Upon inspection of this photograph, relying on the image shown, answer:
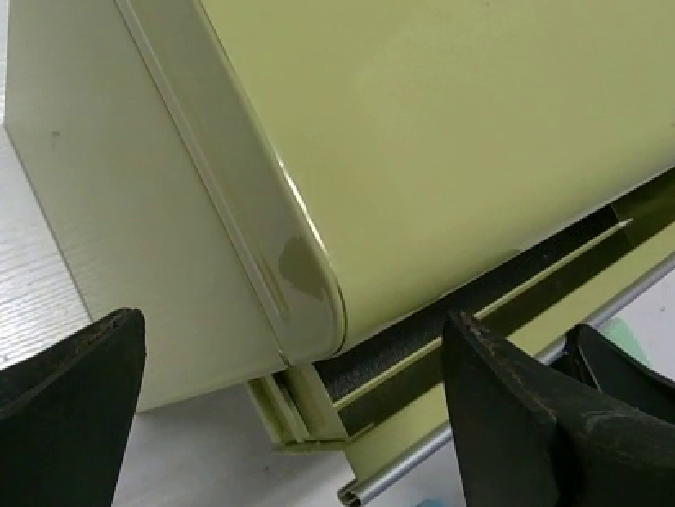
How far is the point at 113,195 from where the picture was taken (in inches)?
7.64

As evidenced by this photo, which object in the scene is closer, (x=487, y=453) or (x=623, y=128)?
(x=487, y=453)

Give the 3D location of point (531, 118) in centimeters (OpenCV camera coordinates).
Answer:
(4.5, -3.1, 15.0)

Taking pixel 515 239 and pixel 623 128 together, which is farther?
pixel 623 128

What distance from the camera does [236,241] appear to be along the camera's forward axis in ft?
0.442

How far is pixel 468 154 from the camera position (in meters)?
0.137

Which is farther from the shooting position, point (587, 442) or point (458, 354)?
point (458, 354)

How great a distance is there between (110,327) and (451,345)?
0.072 m

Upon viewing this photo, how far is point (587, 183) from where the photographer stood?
0.513ft

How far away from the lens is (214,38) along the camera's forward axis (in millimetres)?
115

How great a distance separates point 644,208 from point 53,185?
0.277 metres

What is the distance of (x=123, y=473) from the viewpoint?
0.910 ft

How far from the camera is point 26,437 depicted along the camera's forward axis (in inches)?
3.48

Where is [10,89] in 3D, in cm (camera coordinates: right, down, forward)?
(-13.3, -6.7, 25.4)

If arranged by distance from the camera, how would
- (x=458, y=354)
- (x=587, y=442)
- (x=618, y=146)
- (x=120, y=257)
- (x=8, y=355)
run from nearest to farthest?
(x=587, y=442), (x=458, y=354), (x=618, y=146), (x=120, y=257), (x=8, y=355)

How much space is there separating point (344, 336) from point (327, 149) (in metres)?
0.034

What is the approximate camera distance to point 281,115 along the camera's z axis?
0.117 meters

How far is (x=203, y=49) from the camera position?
119 millimetres

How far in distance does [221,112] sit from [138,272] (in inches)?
3.75

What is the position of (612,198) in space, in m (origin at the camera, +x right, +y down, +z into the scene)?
(0.071, -0.014, 0.169)

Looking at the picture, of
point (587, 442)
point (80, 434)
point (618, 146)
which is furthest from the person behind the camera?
point (618, 146)

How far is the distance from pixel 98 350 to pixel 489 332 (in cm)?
7.4
